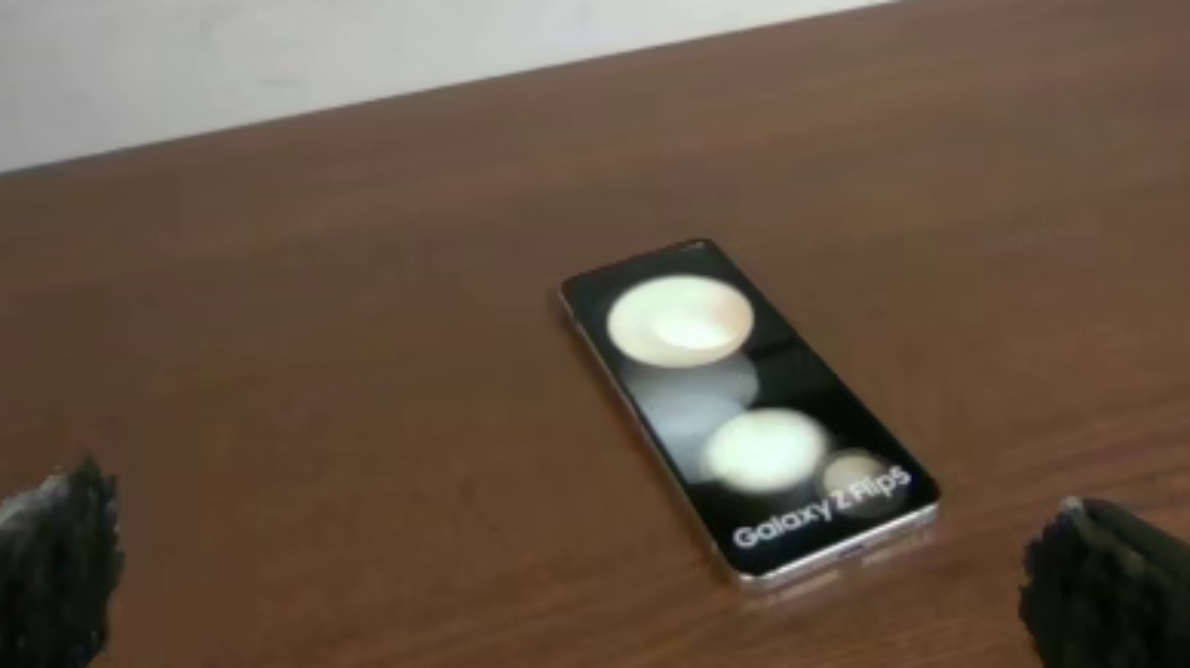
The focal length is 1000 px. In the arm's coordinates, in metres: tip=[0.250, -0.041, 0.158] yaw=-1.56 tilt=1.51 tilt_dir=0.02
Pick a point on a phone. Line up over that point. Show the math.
Phone: at (798, 482)
Where the gripper would land: below the image
Offset right in the image: about 0.044 m
Offset up in the image: about 0.161 m
Image right, in the arm's axes = (cos(yaw), sin(yaw)) = (cos(-1.56), sin(-1.56)) = (0.011, -1.000)
Image up, in the arm's axes = (-sin(yaw), cos(yaw)) = (1.000, 0.011)
Move = offset right * image right + offset up * image up = 0.044 * (0.011, -1.000) + 0.161 * (1.000, 0.011) = (0.161, -0.042) m
Target = tip + move = (0.250, -0.041) + (0.161, -0.042) = (0.411, -0.083) m
Length of the move = sqrt(0.161^2 + (-0.042)^2) = 0.166 m
Lined up before the move (within 0.02 m)? 0.166 >= 0.02, so no
